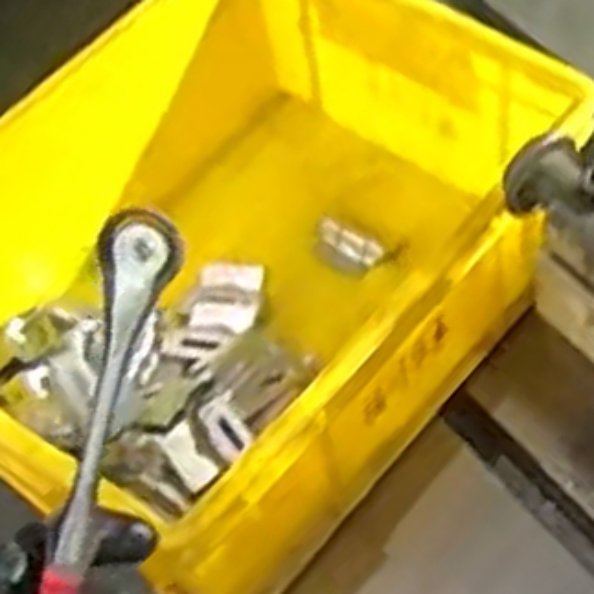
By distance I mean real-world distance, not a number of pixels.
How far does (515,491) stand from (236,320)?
0.19m

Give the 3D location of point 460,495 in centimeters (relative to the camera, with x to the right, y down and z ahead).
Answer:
(9.0, 11.0, 66.9)

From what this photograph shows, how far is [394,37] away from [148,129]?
162 mm

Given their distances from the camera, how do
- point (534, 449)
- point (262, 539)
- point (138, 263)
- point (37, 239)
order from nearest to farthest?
point (138, 263)
point (262, 539)
point (534, 449)
point (37, 239)

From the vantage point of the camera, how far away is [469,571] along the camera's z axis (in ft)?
2.09

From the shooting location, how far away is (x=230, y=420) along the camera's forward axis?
682mm

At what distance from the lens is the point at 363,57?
0.77m

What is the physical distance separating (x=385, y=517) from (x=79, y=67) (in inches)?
11.98

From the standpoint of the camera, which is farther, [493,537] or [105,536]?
[493,537]

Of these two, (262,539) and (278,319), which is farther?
(278,319)

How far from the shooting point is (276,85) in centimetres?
84.3

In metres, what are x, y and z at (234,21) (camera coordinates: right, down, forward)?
(-0.037, -0.170, 0.784)

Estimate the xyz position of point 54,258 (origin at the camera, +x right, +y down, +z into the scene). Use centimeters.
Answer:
(-14.4, -2.2, 76.4)

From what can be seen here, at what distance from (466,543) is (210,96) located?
328 mm

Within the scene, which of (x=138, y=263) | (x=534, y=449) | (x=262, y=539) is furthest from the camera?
(x=534, y=449)

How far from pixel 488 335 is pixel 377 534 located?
5.20 inches

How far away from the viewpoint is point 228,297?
0.75m

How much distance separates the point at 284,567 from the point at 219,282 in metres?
0.19

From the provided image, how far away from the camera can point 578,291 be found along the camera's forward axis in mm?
582

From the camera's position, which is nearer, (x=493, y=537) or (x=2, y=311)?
(x=493, y=537)

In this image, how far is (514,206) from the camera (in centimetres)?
59.9

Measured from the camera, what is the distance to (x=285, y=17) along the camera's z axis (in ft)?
2.72

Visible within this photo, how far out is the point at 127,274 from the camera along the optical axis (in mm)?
441
